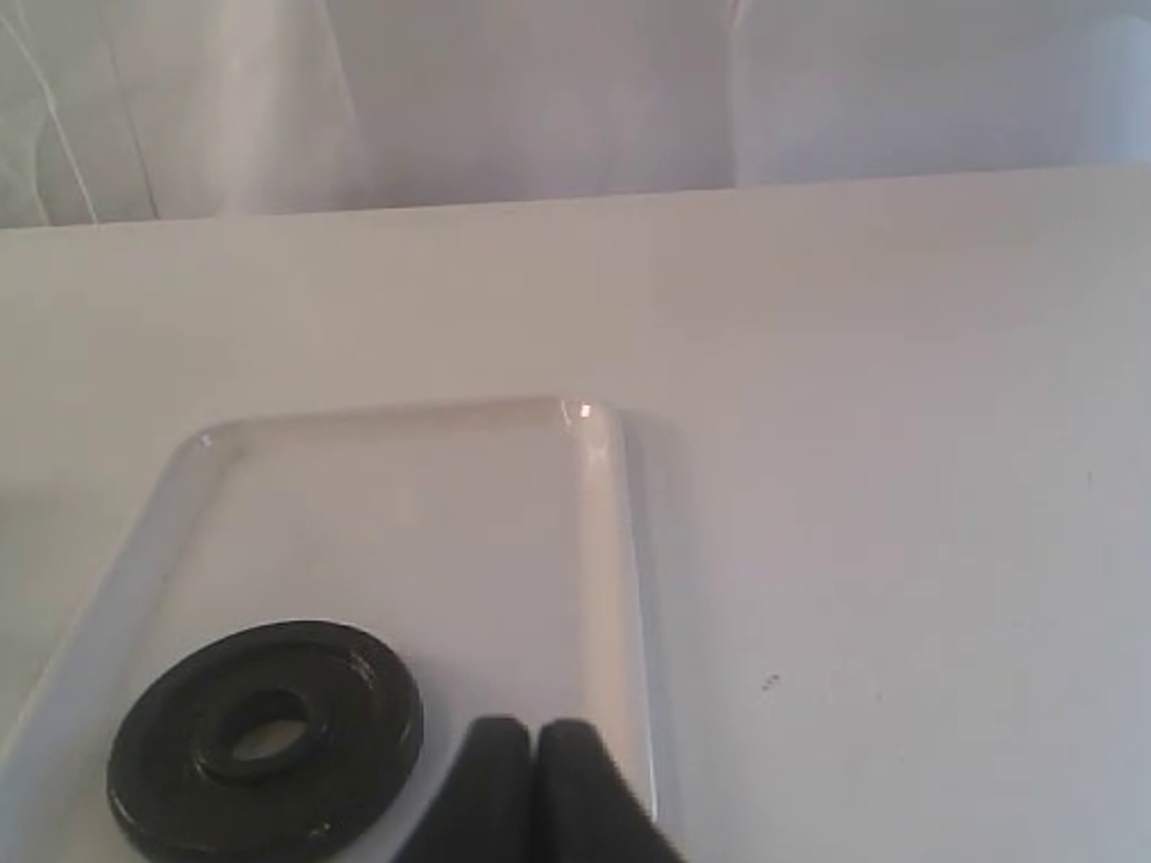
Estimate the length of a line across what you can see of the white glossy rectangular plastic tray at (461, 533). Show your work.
Real size: about 19.6 cm
Edges: (34, 694), (639, 651)
Apparent size = sqrt((639 - 34)^2 + (694 - 651)^2) = 607 px
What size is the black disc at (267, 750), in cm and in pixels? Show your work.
Real size: about 8.9 cm
Edges: (121, 824), (411, 679)
Apparent size = sqrt((411 - 121)^2 + (824 - 679)^2) = 324 px
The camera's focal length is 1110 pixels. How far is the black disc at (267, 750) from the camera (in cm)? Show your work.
Distance from the camera = focal length * real size / apparent size = 1110 * 8.9 / 324 = 30.5 cm
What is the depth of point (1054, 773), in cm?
30.4
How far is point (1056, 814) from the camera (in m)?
0.294
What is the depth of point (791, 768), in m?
0.314
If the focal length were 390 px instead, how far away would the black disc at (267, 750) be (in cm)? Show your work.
Distance from the camera = focal length * real size / apparent size = 390 * 8.9 / 324 = 10.7 cm
